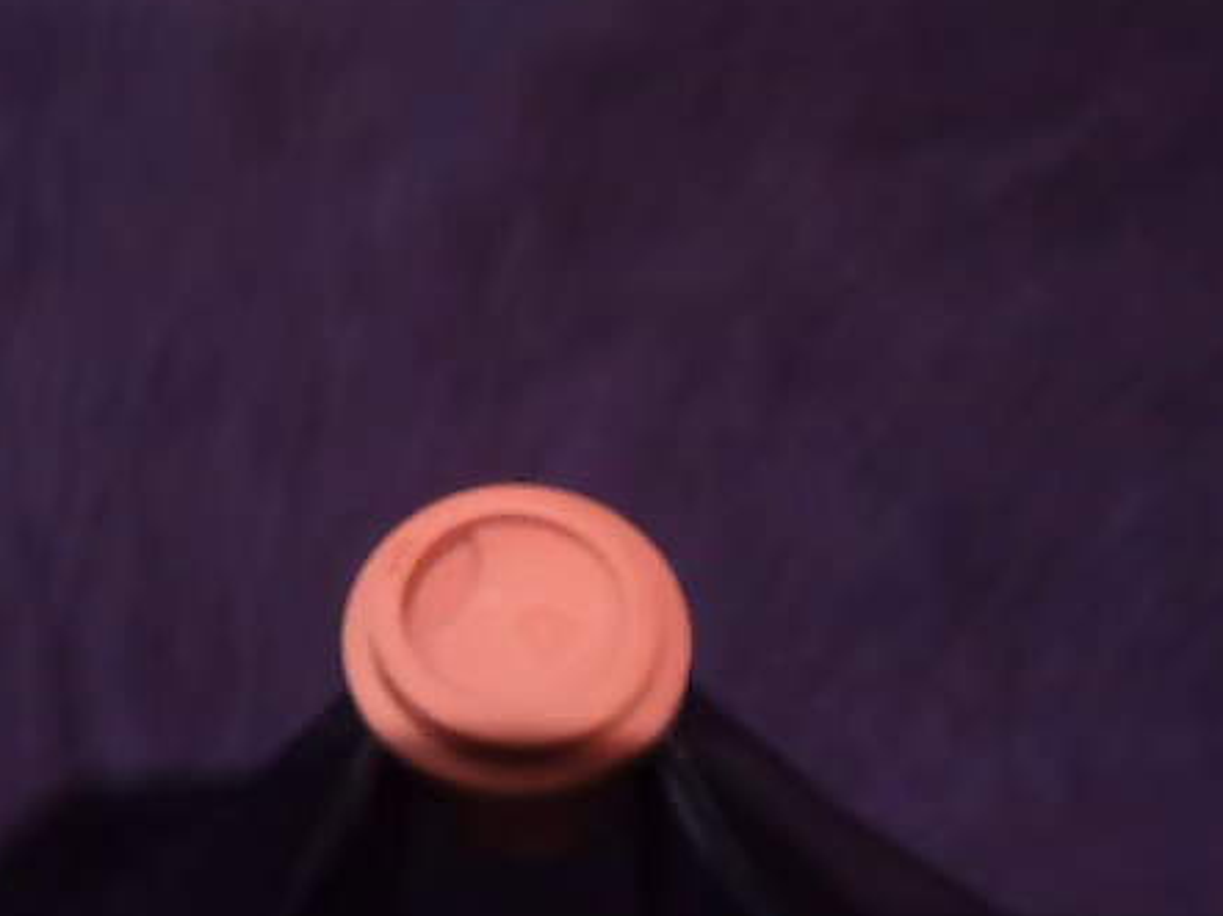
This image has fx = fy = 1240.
1. Confirm or deny: the coffee capsule is wider than 2 in. Write 1 for yes and 0 for no.
0
2. Tell me the distance from the viewpoint to the coffee capsule.
about 3.7 in
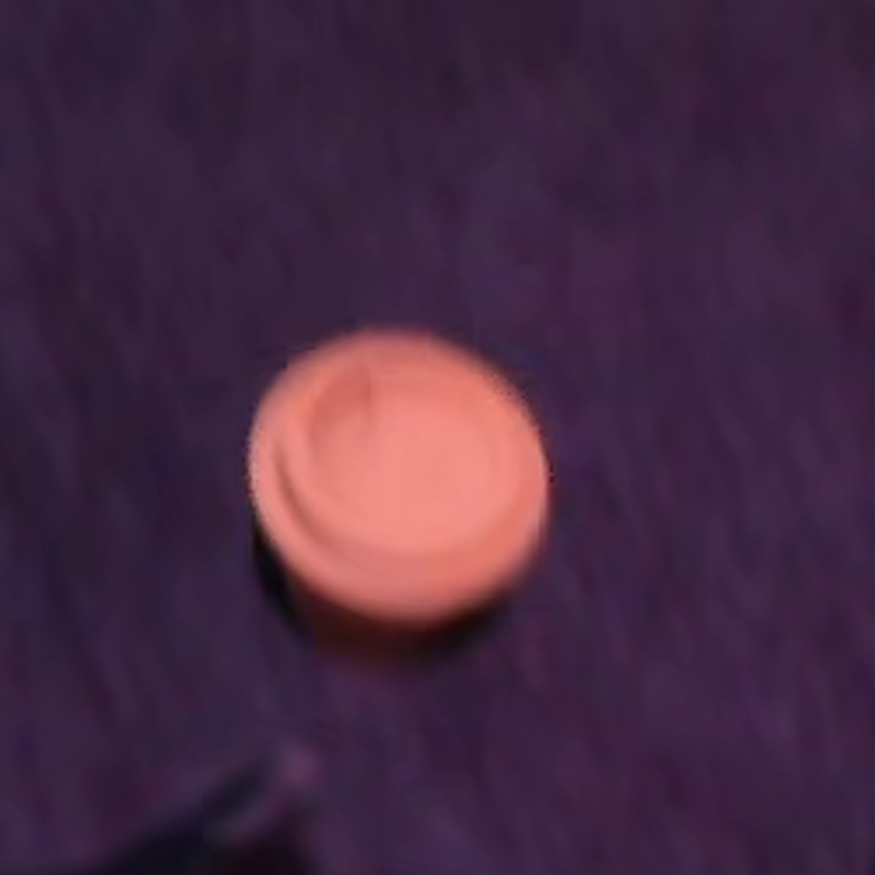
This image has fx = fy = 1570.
3. Tell me the distance from the viewpoint to the coffee capsule.
about 6.3 in
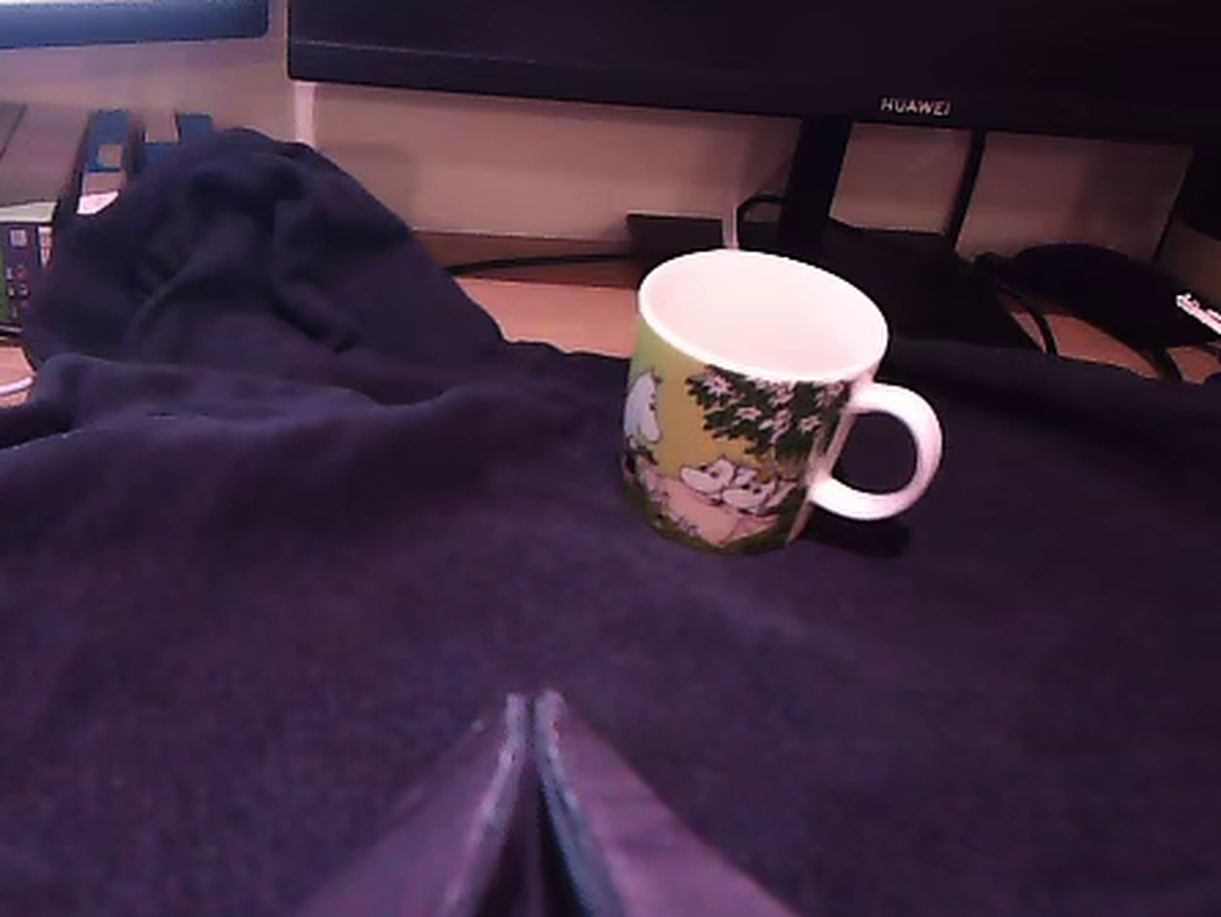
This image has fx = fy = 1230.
4. Tell me the distance from the viewpoint to the coffee cup.
about 15.3 in
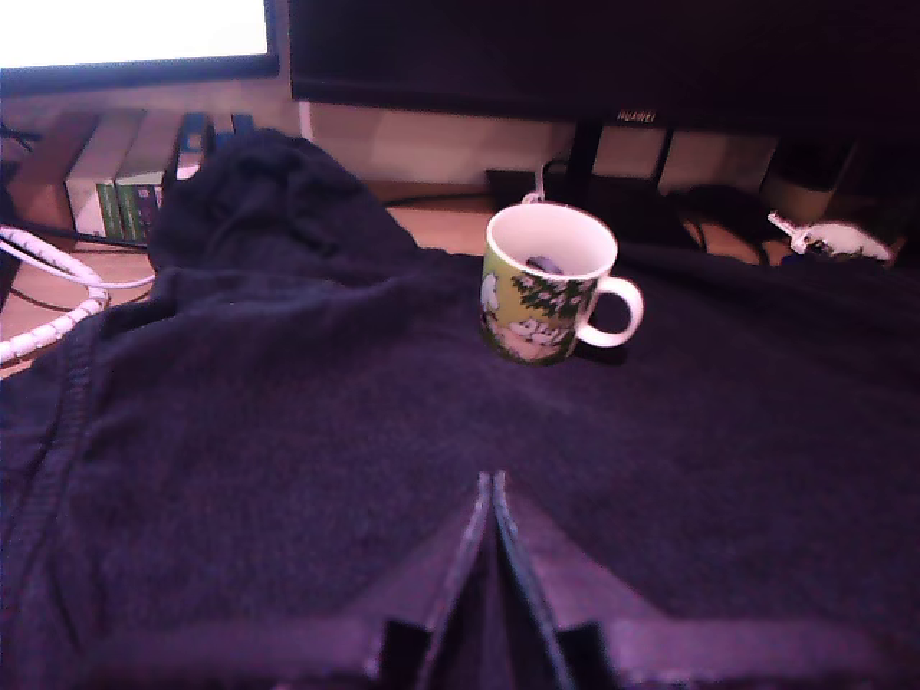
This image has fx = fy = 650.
5. Tell me the distance from the viewpoint to the blanket-covered bench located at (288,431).
about 13.7 in
